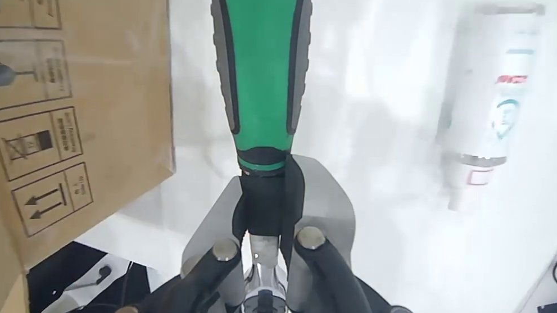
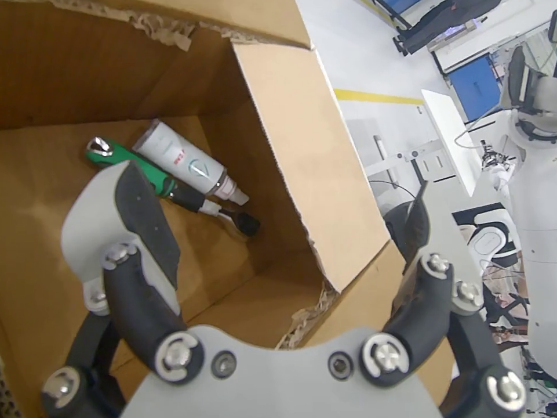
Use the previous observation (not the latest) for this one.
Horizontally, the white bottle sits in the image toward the right.
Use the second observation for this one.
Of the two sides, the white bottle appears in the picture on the left.
